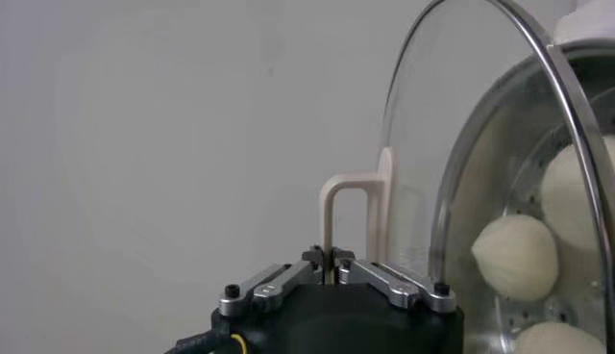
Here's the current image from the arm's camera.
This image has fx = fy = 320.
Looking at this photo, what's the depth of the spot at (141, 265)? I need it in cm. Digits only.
56.3
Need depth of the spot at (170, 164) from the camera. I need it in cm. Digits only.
54.3
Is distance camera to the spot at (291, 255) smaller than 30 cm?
No
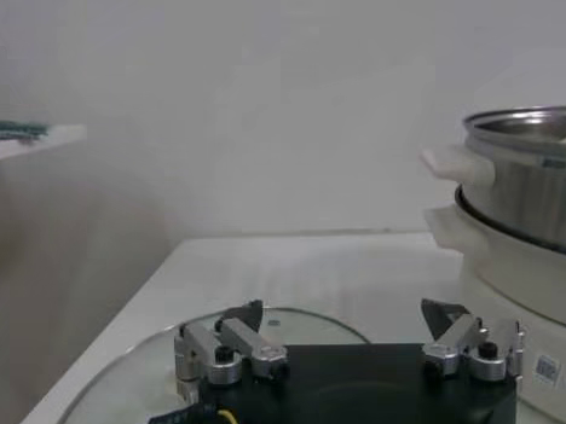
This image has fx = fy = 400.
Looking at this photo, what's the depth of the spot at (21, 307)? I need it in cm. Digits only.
81.8
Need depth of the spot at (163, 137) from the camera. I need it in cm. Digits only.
67.3
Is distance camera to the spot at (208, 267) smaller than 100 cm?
Yes
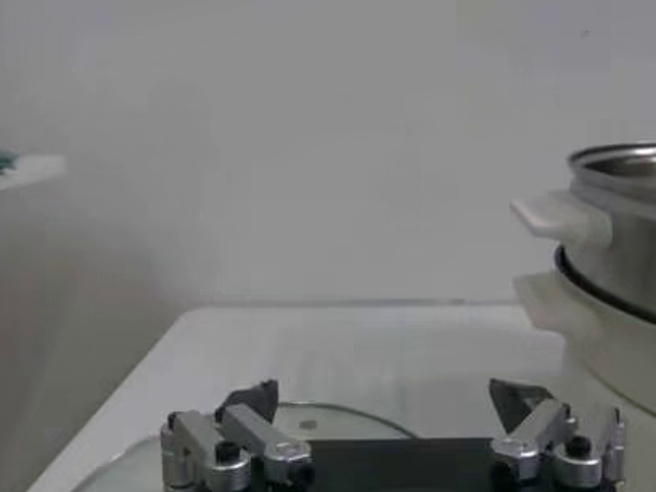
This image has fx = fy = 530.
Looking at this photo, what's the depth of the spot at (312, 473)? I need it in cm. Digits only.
15.4
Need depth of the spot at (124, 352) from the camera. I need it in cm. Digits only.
74.9
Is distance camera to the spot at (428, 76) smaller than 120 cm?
Yes
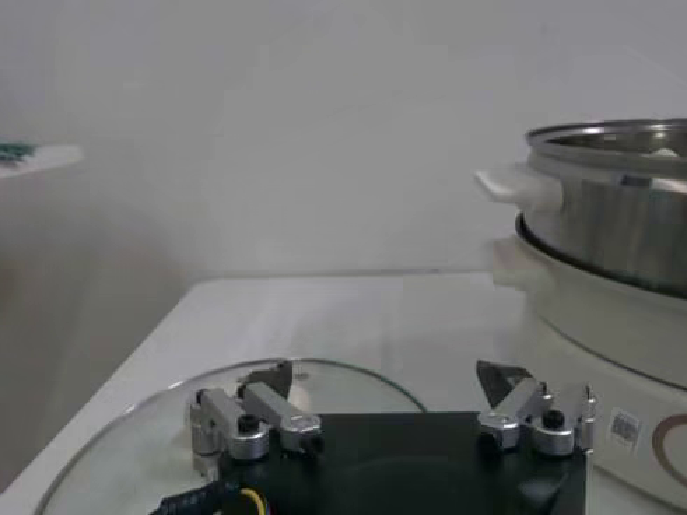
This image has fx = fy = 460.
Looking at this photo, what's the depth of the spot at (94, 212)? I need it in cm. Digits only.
68.3
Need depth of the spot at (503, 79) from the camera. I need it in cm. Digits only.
58.5
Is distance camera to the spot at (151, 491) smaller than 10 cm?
No
